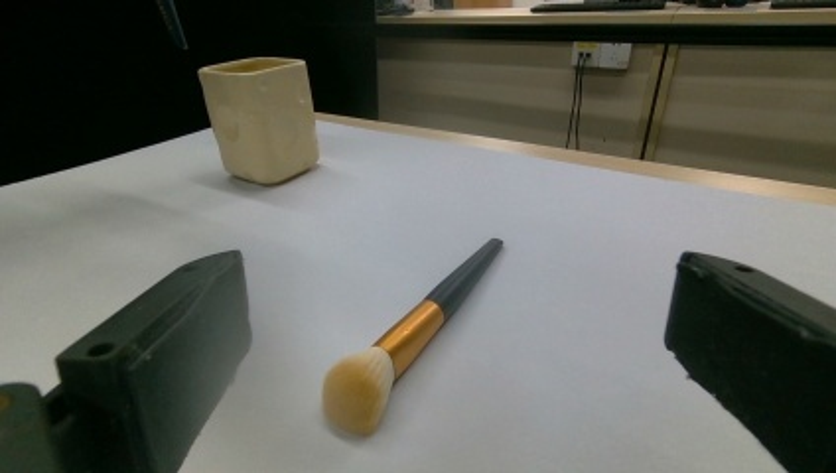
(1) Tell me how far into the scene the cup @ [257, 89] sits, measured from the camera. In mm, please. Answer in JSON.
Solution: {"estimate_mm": 378}
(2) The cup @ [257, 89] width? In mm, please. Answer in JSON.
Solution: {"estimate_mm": 97}
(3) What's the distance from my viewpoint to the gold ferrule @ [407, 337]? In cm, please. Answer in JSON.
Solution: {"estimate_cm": 20.9}
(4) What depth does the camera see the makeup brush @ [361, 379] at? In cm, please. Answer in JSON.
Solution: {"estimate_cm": 18.0}
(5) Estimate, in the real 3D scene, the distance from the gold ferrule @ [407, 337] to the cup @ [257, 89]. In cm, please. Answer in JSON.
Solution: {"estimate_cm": 28.1}
